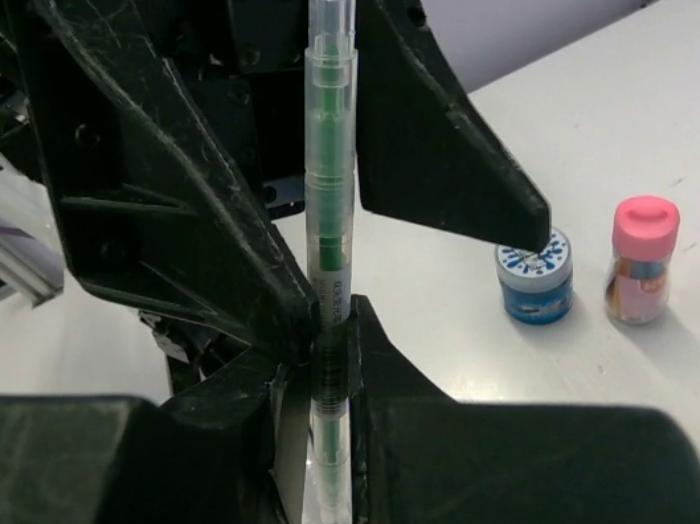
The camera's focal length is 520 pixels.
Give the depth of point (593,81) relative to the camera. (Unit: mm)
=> about 662 mm
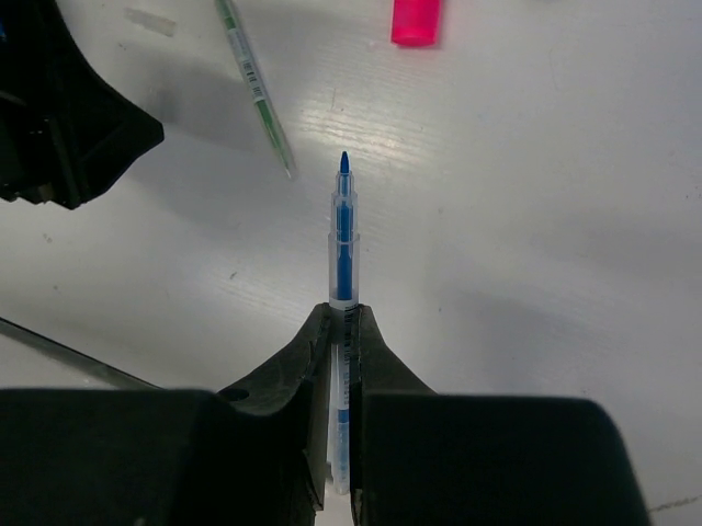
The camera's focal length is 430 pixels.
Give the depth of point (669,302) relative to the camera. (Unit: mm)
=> about 242 mm
